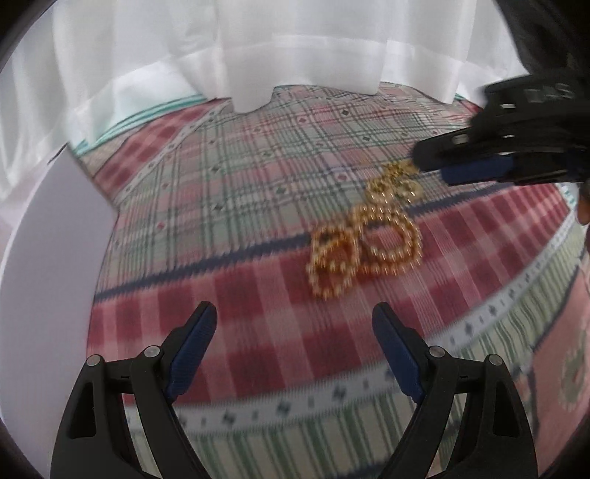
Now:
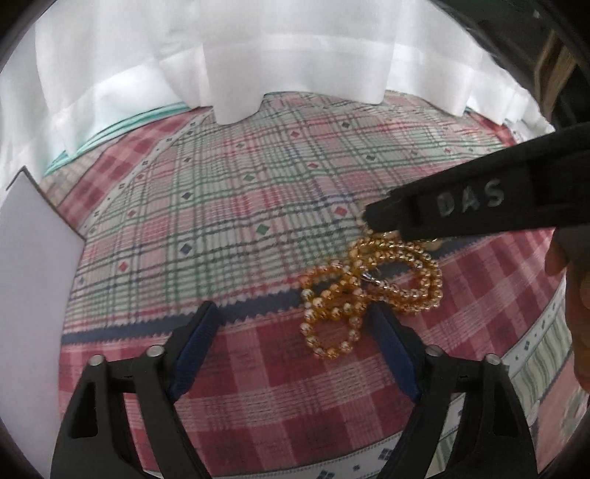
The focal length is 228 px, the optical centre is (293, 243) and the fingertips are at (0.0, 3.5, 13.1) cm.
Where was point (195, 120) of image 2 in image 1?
[214, 110]
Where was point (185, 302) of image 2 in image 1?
[219, 246]
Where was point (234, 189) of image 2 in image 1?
[255, 163]
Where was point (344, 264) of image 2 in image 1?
[345, 221]
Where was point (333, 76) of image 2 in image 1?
[333, 71]
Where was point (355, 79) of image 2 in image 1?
[353, 73]
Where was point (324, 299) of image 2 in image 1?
[326, 250]
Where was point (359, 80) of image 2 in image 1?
[356, 74]
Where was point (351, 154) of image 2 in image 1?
[350, 136]
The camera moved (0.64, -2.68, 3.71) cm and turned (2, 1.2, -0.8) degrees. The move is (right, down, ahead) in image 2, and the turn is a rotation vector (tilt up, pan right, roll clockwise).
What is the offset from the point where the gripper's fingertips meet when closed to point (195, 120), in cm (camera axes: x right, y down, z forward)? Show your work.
Match in image 1: (214, 110)
Lens distortion: too large to triangulate
Estimated depth ≈ 22.9 cm
Right of the camera ≈ -11.9 cm
Down from the camera ≈ -15.0 cm
From the fingertips = (right, down, depth) - fingertips = (-11.9, -15.0, 22.9) - (0.0, 3.5, 13.1) = (-11.9, -18.5, 9.8) cm
Is that point where the fingertips would close? no
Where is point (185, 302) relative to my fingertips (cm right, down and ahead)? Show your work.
Match in image 1: (219, 246)
Lens distortion: too large to triangulate
Estimated depth ≈ 11.8 cm
Right of the camera ≈ -6.2 cm
Down from the camera ≈ 3.4 cm
From the fingertips = (right, down, depth) - fingertips = (-6.2, 3.4, 11.8) - (0.0, 3.5, 13.1) = (-6.2, -0.1, -1.3) cm
Is that point where the fingertips would close? no
